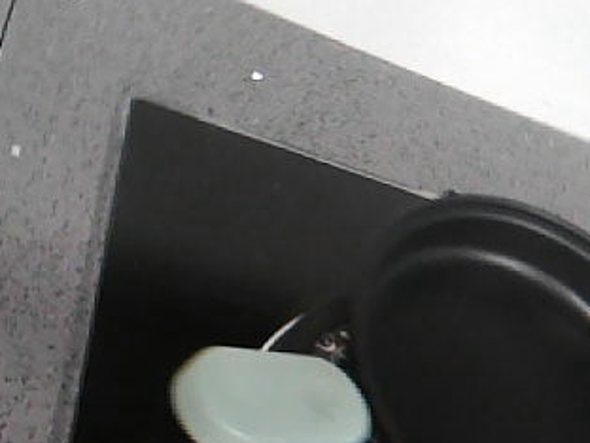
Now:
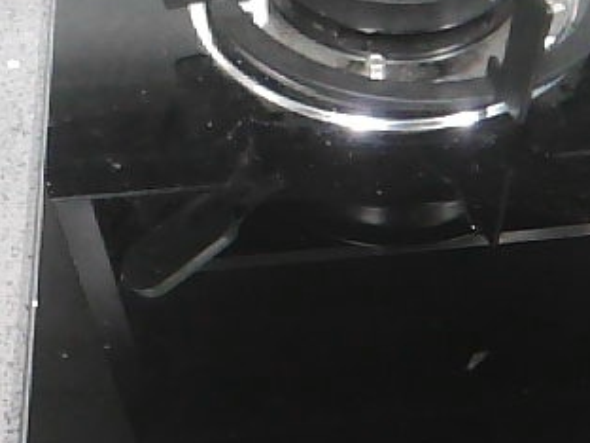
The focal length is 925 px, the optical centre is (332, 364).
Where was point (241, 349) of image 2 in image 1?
out of view
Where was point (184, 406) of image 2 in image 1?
out of view
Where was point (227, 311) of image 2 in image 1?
out of view
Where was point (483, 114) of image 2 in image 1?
out of view
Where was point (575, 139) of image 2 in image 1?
out of view
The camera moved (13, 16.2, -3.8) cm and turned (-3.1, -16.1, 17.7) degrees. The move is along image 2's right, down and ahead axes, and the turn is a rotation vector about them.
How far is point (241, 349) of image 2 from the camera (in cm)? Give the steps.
Match in image 1: out of view, so can't triangulate
Estimated depth ≈ 31.3 cm
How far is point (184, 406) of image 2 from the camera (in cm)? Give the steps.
Match in image 1: out of view, so can't triangulate
Estimated depth ≈ 30.0 cm
